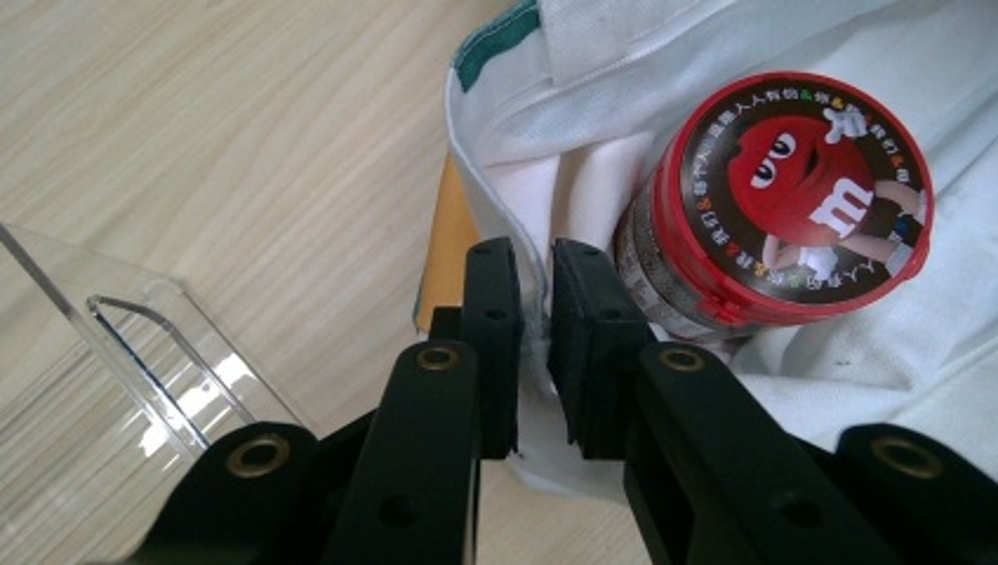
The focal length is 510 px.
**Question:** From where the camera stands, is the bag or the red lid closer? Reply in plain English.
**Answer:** Between the bag and the red lid, the one closer to the camera is the red lid.

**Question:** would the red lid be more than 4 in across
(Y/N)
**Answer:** N

